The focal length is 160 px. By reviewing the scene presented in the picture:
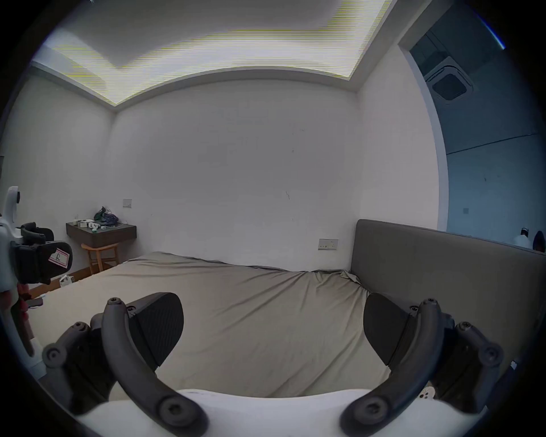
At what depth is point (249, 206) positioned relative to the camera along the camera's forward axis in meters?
1.35

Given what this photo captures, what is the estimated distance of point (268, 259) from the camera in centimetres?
138.3

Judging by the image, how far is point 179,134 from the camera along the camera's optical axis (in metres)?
1.31

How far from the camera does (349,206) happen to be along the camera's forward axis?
4.384ft

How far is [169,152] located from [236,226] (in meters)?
1.03

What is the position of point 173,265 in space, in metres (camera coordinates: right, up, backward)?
(-0.827, -0.385, -1.156)

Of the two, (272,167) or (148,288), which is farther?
(272,167)

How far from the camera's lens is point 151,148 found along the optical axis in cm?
132.6

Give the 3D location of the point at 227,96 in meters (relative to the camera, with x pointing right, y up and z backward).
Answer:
(-0.449, 1.228, -1.276)

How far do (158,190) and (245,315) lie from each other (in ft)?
4.69

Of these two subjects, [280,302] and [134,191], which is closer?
[280,302]

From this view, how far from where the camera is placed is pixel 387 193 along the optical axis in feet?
3.15

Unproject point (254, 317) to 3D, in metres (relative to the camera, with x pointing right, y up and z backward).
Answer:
(-0.090, -0.480, -0.696)

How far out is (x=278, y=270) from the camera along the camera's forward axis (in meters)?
1.35

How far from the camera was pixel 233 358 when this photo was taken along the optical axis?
426mm

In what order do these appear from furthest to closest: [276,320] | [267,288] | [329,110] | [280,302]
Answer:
[329,110] > [267,288] > [280,302] > [276,320]

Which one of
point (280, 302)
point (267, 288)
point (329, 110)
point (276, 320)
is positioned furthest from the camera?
point (329, 110)

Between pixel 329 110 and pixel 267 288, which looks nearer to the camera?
pixel 267 288

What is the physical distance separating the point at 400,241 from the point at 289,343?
2.579ft

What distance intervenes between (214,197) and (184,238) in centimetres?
50.4

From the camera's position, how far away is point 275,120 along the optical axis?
1.29 meters

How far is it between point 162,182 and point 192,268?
0.91m

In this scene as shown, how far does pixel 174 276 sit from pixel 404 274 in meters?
1.45
